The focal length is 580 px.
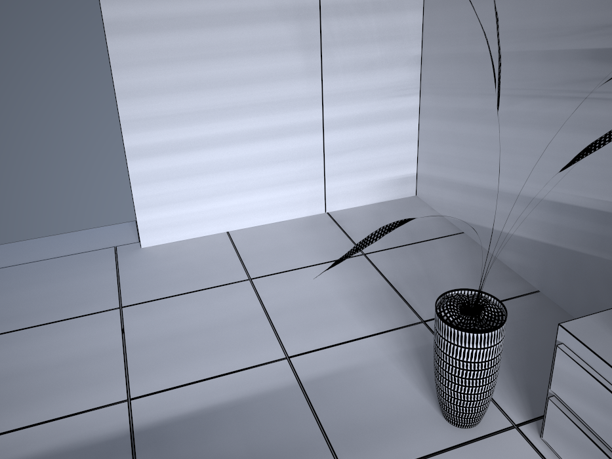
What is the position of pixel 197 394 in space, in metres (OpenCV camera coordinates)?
(-0.40, 0.60, 2.17)

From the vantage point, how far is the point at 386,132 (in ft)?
10.9

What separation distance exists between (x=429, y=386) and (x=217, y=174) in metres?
1.58

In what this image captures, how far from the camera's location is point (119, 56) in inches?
105

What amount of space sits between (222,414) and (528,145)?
1.67 meters

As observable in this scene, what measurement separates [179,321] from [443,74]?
1834 mm

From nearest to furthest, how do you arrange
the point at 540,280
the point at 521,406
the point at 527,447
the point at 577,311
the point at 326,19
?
the point at 527,447
the point at 521,406
the point at 577,311
the point at 540,280
the point at 326,19

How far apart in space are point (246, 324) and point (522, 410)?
1.12 m

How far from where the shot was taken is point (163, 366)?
7.59ft

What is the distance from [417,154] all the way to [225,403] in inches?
77.5

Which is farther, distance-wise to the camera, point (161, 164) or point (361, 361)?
point (161, 164)

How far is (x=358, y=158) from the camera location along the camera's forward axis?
335 centimetres

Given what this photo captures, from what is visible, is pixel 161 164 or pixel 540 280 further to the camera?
pixel 161 164

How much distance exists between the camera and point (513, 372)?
2206mm

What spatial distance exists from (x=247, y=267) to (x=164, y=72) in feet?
3.43

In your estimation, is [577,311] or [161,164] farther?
[161,164]

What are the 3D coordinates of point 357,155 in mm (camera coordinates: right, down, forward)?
(302, -430, 3338)

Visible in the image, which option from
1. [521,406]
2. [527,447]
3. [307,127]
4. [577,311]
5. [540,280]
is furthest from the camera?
[307,127]

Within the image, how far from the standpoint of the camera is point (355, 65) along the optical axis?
3.08 m

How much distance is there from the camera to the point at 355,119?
10.6 feet

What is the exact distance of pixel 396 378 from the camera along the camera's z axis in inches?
86.8

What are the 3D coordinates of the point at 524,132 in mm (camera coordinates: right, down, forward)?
(962, -426, 2514)

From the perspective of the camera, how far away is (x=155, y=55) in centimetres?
272
